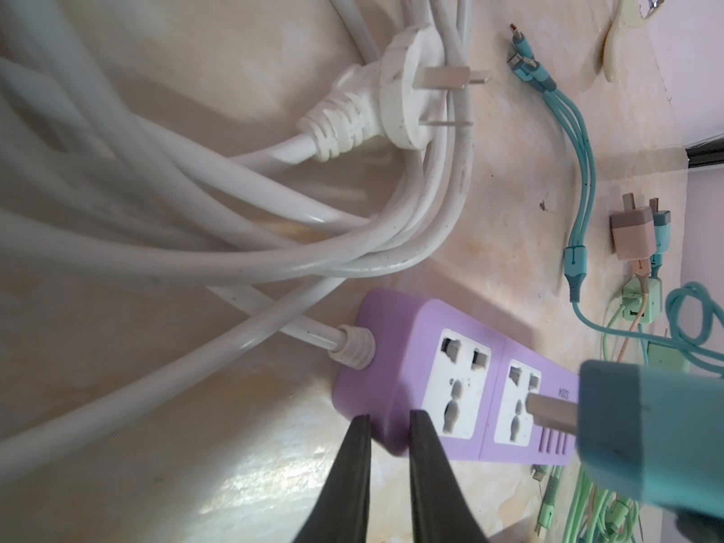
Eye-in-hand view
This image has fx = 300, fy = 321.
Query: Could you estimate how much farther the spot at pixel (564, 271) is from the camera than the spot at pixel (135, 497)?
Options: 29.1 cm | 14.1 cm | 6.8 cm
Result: 14.1 cm
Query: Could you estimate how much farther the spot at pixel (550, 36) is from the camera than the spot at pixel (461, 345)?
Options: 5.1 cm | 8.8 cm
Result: 8.8 cm
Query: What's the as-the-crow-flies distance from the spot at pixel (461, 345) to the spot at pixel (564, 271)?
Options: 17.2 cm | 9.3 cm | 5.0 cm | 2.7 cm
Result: 17.2 cm
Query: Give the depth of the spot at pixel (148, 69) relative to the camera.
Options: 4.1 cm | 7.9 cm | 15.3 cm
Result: 7.9 cm
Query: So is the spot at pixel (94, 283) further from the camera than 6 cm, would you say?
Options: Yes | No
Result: Yes
